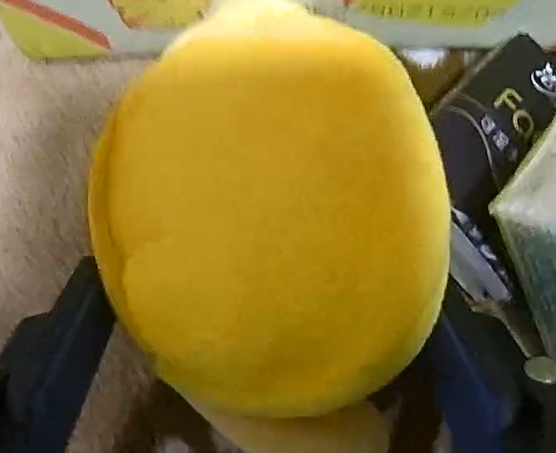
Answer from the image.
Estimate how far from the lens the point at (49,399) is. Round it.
3 in.
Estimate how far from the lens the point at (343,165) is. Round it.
4 in.
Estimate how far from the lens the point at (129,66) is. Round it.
6 in.
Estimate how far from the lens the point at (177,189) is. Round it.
4 in.
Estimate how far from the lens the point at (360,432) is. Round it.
4 in.
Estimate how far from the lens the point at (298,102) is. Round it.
4 in.
